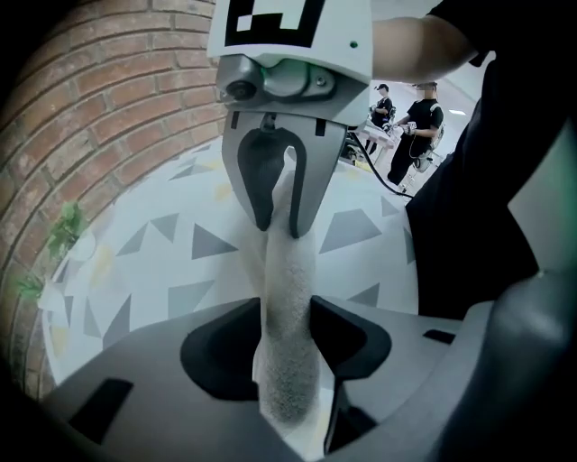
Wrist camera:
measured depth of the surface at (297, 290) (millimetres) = 105
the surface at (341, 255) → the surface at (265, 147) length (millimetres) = 151
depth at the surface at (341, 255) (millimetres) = 164
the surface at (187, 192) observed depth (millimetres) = 216
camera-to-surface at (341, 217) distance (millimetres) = 206
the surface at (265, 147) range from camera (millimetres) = 117
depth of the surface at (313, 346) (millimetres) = 84
